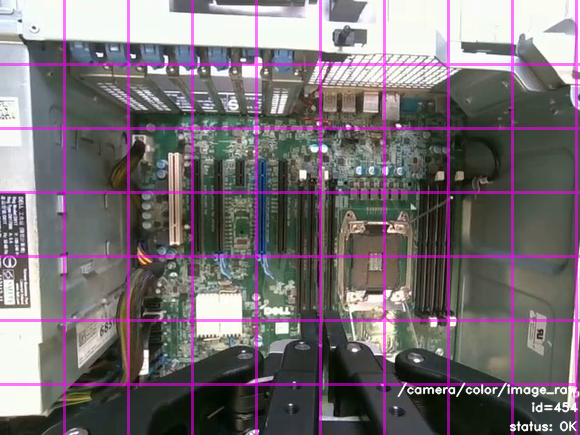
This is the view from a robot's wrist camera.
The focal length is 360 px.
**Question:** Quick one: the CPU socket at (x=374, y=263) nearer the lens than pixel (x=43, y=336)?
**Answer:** no

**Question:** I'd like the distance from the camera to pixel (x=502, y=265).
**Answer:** 31.5 centimeters

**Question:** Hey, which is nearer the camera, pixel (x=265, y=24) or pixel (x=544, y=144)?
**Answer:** pixel (x=265, y=24)

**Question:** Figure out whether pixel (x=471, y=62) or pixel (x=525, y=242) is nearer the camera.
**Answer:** pixel (x=471, y=62)

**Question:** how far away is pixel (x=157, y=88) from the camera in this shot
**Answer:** 26.2 centimeters

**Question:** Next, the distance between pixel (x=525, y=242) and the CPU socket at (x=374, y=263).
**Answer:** 13.3 centimeters

